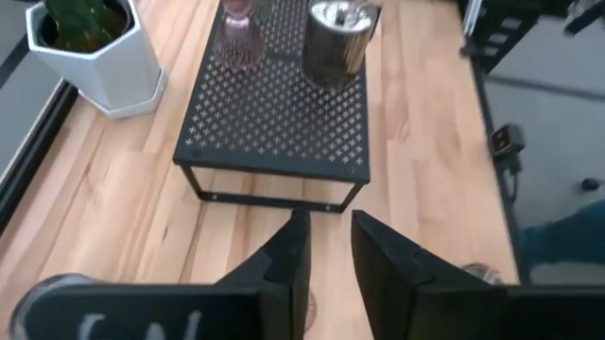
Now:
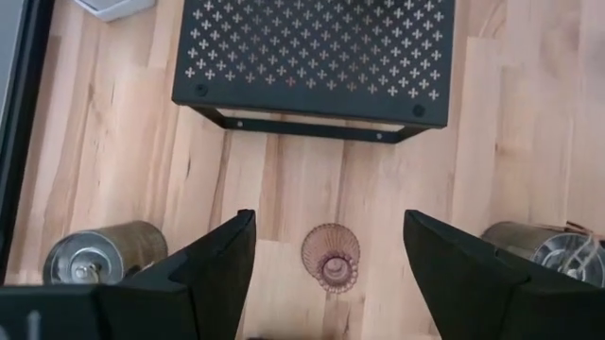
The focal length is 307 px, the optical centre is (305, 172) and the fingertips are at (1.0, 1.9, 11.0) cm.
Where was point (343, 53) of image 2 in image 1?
[297, 134]
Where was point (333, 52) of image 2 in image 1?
[290, 133]
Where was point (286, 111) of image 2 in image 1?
[258, 171]
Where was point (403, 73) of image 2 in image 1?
[338, 147]
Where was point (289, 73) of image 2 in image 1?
[260, 145]
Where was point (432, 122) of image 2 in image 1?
[359, 177]
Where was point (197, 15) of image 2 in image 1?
[197, 107]
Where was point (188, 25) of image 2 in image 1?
[191, 113]
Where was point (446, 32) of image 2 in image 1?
[364, 125]
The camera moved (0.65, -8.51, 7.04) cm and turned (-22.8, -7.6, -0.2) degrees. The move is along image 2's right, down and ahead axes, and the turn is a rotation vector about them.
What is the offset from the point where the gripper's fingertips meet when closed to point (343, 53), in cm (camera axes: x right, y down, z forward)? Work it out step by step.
Same point in image 1: (297, 134)
Lens distortion: small
Corrected for the turn = (297, 134) rotated by (22.8, 7.6, 0.2) degrees = (341, -5)
Shift in y = -5 - 53 = -58 px
Pixels from centre = -5 - 172 = -177 px
Depth = (focal length * move down - pixels from centre * move ahead) / shift = (307 * (-8.51) - (-177) * 7.04) / (-58) = (-2612.57 - (-1246.08)) / (-58) = -1366.49 / (-58) = 23.6 cm
Right of the camera ~ 3.0 cm
Down from the camera ~ -9.3 cm
From the fingertips = (right, down, depth) - fingertips = (3.0, -9.3, 23.6) - (1.0, 1.9, 11.0) = (2.0, -11.2, 12.6) cm
Between the fingers? no
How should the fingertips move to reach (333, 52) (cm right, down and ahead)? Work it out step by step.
Same point in image 1: (290, 133)
Lens distortion: small
Corrected for the turn = (290, 133) rotated by (22.8, 7.6, 0.2) degrees = (333, -6)
Shift in y = -6 - 52 = -58 px
Pixels from centre = -6 - 172 = -178 px
Depth = (focal length * move down - pixels from centre * move ahead) / shift = (307 * (-8.51) - (-178) * 7.04) / (-58) = (-2612.57 - (-1253.12)) / (-58) = -1359.45 / (-58) = 23.4 cm
Right of the camera = (x - centre x) * depth / focal length = (333 - 305) * 23.4 / 307 = 2.1 cm
Down from the camera = (y - centre y) * depth / focal length = (52 - 172) * 23.4 / 307 = -9.1 cm
From the fingertips = (right, down, depth) - fingertips = (2.1, -9.1, 23.4) - (1.0, 1.9, 11.0) = (1.1, -11.0, 12.4) cm
Between the fingers? no
